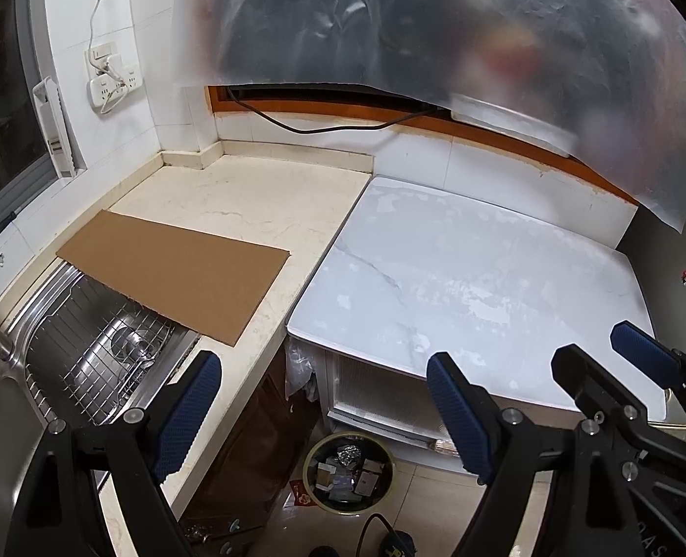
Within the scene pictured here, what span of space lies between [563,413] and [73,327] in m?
0.82

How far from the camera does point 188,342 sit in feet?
1.12

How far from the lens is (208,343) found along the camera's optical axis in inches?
13.50

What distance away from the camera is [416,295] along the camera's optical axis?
0.40 metres

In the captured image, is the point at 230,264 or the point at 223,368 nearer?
the point at 223,368

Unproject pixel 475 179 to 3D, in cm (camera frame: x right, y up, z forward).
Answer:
(26.0, 19.2, 53.2)

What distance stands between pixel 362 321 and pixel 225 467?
28.2cm

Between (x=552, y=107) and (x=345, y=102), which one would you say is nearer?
(x=552, y=107)

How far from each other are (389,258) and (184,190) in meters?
0.47

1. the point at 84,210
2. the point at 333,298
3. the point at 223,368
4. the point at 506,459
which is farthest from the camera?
the point at 84,210

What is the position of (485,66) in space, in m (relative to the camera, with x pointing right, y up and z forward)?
(0.233, 0.335, 0.360)

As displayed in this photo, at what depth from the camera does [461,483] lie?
0.84 metres

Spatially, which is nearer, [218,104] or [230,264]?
[230,264]

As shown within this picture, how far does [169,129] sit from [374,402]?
31.42 inches

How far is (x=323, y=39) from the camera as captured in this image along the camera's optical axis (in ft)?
1.28

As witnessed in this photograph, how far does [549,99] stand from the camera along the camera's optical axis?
13.53 inches

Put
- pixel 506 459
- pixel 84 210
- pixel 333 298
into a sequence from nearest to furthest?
1. pixel 506 459
2. pixel 333 298
3. pixel 84 210

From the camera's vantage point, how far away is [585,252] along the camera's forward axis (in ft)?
1.55

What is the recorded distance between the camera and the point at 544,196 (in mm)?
493

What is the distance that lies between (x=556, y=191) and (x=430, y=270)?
339 mm

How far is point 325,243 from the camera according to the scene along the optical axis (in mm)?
465

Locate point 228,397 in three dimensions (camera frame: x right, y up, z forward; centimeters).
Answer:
(-12.4, -13.2, 30.0)

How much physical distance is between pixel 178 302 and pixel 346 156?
435 millimetres
